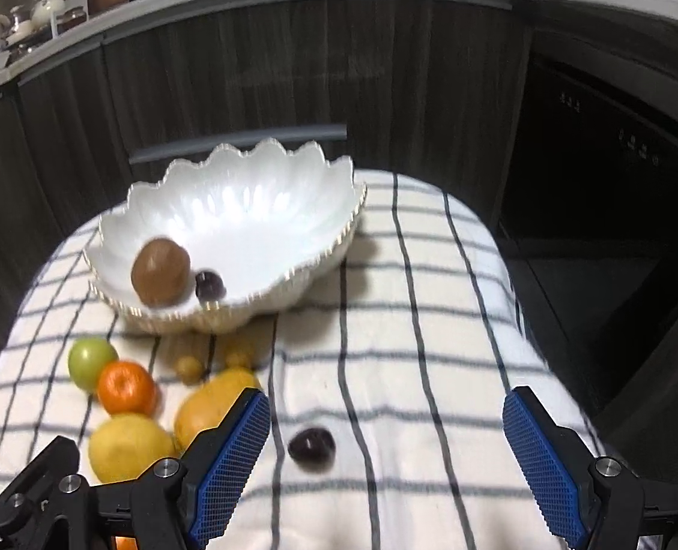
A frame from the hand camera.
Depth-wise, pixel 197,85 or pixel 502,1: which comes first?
pixel 502,1

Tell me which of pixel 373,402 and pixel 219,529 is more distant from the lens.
pixel 373,402

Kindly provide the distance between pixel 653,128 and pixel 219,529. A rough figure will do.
559 mm

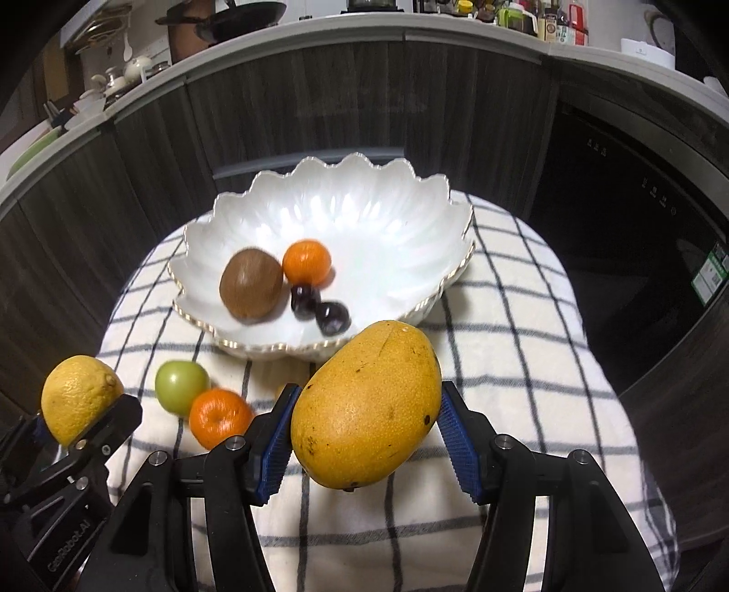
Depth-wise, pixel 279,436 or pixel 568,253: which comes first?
pixel 279,436

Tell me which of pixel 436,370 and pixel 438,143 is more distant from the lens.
pixel 438,143

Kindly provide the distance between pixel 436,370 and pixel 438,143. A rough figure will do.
732 mm

